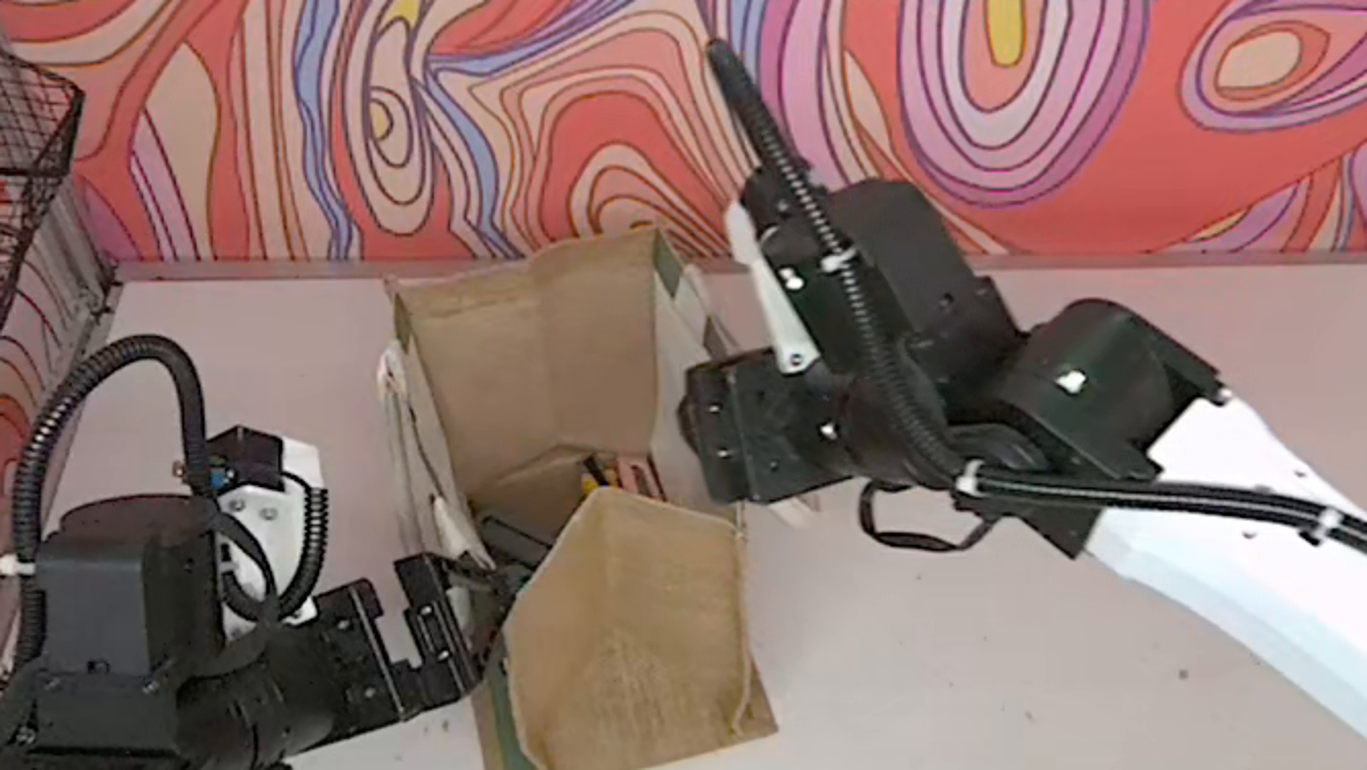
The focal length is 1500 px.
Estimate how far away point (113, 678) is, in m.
0.551
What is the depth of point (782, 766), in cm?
95.0
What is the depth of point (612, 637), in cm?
91.6
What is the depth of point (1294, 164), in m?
1.195
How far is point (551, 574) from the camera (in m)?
0.779
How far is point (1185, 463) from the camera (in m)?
0.514
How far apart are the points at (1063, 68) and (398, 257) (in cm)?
55.5
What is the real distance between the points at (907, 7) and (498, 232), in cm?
38.6
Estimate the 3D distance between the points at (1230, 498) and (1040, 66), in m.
0.693
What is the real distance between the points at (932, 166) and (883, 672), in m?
0.423
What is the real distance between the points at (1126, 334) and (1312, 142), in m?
0.723
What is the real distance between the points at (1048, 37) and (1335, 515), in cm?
69.6
